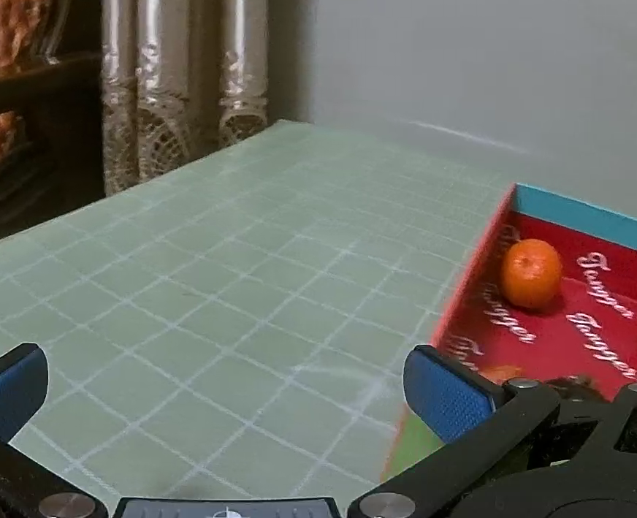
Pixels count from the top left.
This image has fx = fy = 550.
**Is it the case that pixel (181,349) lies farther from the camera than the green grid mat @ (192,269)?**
no

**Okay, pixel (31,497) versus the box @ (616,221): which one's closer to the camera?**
Pretty sure it's pixel (31,497).

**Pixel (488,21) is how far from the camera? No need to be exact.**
Roughly 57 cm from the viewpoint.

